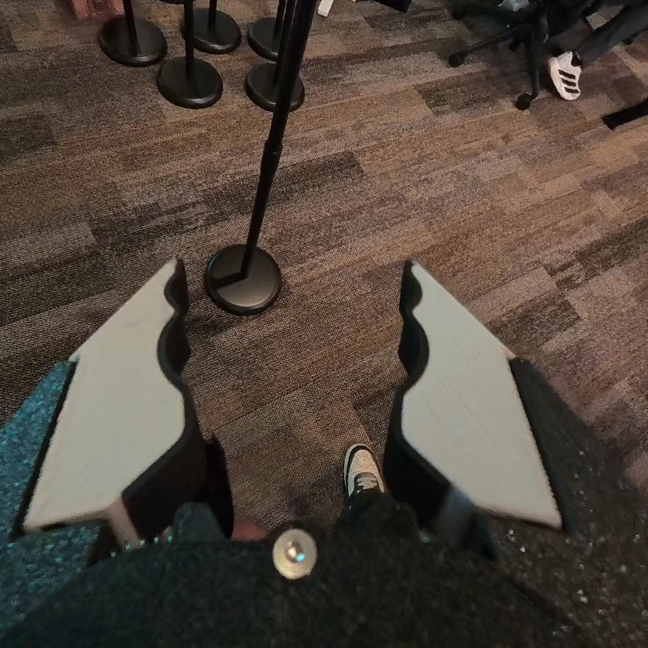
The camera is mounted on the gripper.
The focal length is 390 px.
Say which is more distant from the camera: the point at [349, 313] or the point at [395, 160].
The point at [395, 160].
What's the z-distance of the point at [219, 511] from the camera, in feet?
Approximately 3.3 feet.
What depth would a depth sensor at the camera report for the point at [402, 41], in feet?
Approximately 6.1 feet.
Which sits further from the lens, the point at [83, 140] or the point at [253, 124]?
The point at [253, 124].
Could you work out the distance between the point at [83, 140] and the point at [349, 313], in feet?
Approximately 3.5 feet.
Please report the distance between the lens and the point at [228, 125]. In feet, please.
Approximately 4.7 feet.
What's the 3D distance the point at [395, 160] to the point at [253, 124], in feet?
Approximately 1.9 feet.
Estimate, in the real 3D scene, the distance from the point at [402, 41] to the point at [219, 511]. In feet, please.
Approximately 7.0 feet.
